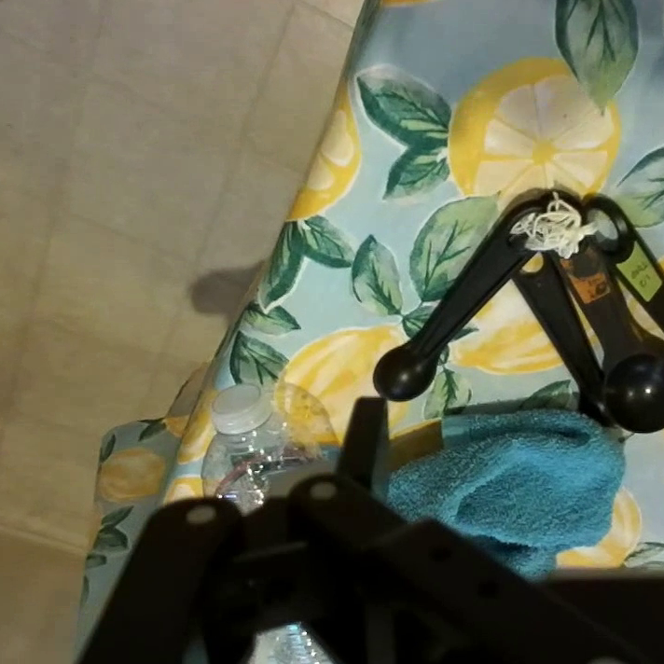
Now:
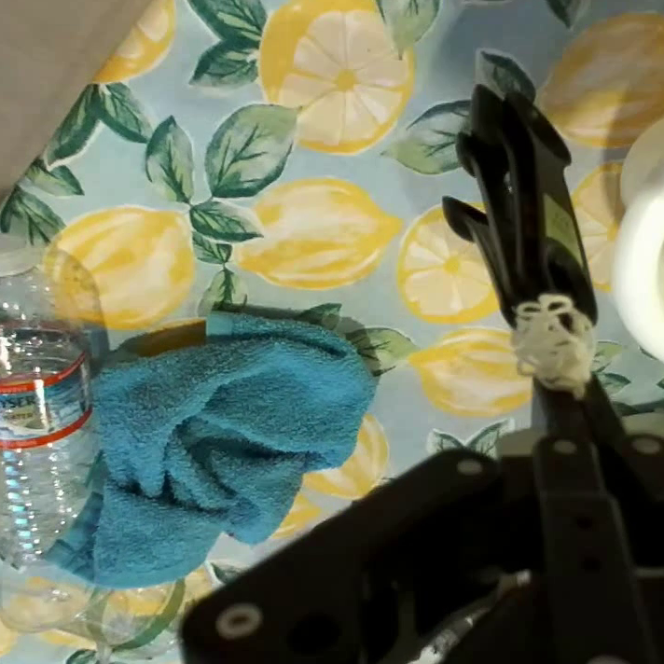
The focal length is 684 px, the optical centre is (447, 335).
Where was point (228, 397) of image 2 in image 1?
[474, 502]
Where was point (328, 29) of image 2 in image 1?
[518, 106]
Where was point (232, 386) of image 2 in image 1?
[477, 491]
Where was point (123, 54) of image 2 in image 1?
[314, 187]
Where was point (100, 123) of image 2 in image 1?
[304, 258]
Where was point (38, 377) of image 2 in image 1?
hidden
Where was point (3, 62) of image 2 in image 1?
[177, 166]
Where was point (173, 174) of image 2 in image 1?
[381, 290]
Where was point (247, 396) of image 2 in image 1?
[492, 498]
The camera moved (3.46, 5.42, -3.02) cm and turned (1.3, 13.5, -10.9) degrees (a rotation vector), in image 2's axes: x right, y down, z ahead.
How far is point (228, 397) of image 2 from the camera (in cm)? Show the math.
Same point in image 1: (474, 502)
Lens distortion: small
Corrected for the turn = (474, 502) rotated by (-1.3, -13.5, 10.9) degrees = (277, 509)
Parallax in y = 509 − 397 = 112 px
Pixels from centre = 509 − 335 = 174 px
Depth = (focal length × move down − pixels from centre × move ahead) ÷ parallax = (684 × 5.42 − 174 × (-3.02)) ÷ 112 = (3707.28 − (-525.48)) ÷ 112 = 4232.76 ÷ 112 = 37.8 cm
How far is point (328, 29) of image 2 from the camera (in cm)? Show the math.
Same point in image 1: (518, 106)
Lens distortion: small
Corrected for the turn = (518, 106) rotated by (-1.3, -13.5, 10.9) degrees = (397, 126)
Parallax in y = 126 − 29 = 97 px
Pixels from centre = 126 − 335 = -209 px
Depth = (focal length × move down − pixels from centre × move ahead) ÷ parallax = (684 × 5.42 − (-209) × (-3.02)) ÷ 97 = (3707.28 − 631.18) ÷ 97 = 3076.1 ÷ 97 = 31.7 cm
